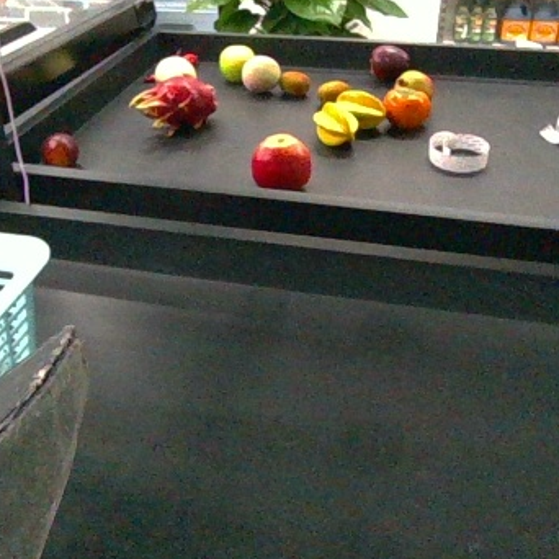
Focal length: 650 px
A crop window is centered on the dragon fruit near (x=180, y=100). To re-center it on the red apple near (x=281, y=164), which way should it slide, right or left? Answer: Right
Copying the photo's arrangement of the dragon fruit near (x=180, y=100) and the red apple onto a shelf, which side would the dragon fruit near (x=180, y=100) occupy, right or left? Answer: Left
